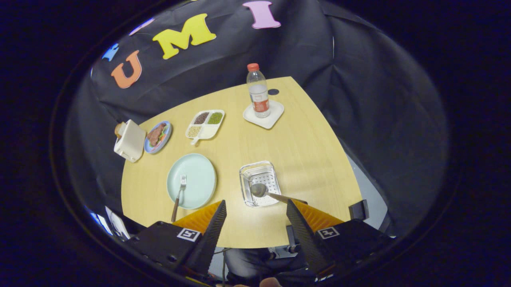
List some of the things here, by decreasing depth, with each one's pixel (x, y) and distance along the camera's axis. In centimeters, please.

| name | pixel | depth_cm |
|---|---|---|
| blue oval plate | [167, 132] | 50.9 |
| white divided tray | [206, 131] | 46.9 |
| light green plate | [200, 172] | 38.1 |
| white divided tray | [263, 172] | 34.9 |
| plastic bottle | [256, 84] | 34.7 |

